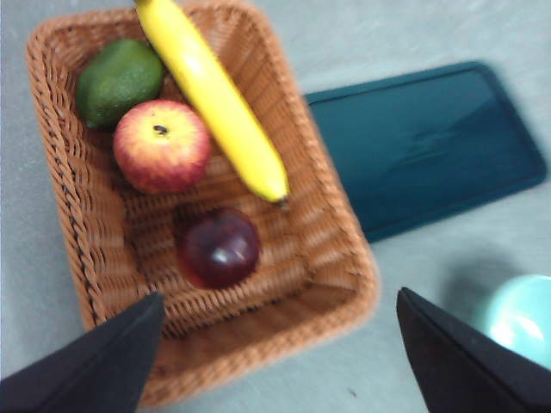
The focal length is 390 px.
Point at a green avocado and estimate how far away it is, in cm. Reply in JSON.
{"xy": [117, 79], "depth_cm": 29.3}
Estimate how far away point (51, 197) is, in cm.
32.0
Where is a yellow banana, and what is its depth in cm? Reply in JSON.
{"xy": [216, 95], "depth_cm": 31.3}
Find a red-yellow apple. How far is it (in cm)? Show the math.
Location: (162, 144)
Edge pixels: (113, 149), (210, 142)
Span in pixels = sqrt((210 - 113)**2 + (149 - 142)**2) = 97 px
Physical span ~ 6.8 cm
Depth = focal length * physical span / span in pixels = 390 * 6.8 / 97 = 27.3 cm
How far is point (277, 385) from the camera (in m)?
0.307
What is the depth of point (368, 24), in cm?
45.1
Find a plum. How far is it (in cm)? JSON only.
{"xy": [219, 248], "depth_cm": 26.1}
